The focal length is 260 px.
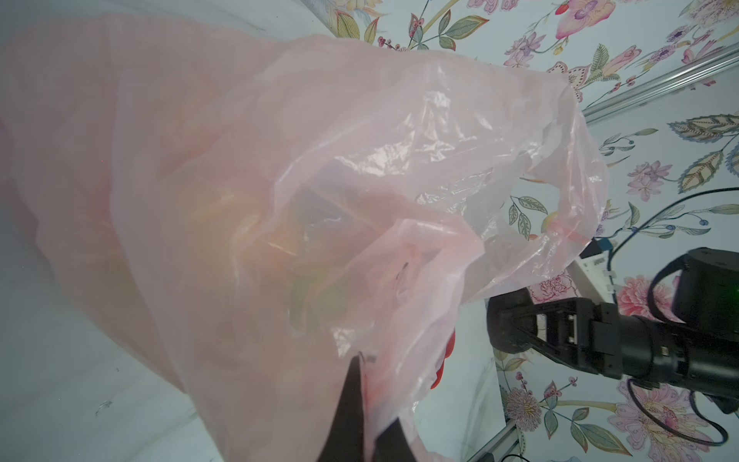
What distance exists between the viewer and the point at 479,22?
538 millimetres

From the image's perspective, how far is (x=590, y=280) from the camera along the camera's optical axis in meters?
0.27

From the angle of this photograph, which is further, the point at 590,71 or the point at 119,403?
the point at 590,71

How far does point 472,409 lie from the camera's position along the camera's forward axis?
0.54m

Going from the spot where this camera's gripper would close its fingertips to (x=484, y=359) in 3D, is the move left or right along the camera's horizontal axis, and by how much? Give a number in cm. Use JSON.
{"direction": "right", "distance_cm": 29.4}

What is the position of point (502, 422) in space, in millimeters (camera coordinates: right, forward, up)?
(336, 636, -454)

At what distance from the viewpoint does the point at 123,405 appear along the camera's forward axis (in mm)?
176

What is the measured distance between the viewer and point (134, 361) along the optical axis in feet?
0.61

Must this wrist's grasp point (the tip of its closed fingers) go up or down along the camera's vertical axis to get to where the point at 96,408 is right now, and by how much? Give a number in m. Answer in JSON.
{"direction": "down", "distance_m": 0.061}

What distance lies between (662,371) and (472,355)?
395 mm

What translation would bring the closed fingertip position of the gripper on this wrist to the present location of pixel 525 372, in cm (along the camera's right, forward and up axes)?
(43.7, 61.4, -32.8)

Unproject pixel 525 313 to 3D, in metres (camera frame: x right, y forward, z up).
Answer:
(0.176, 0.285, -0.090)

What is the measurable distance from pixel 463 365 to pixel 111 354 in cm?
57.2

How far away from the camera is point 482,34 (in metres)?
0.56

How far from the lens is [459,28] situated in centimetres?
54.8

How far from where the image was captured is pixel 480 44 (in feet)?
1.90

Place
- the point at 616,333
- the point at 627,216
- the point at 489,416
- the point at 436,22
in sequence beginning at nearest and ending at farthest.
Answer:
the point at 616,333
the point at 436,22
the point at 489,416
the point at 627,216

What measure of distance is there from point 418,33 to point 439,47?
61 mm

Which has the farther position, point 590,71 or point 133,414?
point 590,71

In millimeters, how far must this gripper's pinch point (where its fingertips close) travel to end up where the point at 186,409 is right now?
193

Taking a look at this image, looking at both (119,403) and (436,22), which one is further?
(436,22)

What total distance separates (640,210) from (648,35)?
0.37 metres

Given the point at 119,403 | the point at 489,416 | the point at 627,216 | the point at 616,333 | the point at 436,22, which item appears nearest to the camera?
the point at 119,403

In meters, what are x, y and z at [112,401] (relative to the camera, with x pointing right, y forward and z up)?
(-0.170, 0.173, -0.111)

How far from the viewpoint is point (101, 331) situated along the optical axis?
0.18 meters

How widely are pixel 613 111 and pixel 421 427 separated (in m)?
0.89

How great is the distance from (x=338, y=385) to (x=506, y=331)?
21.2 centimetres
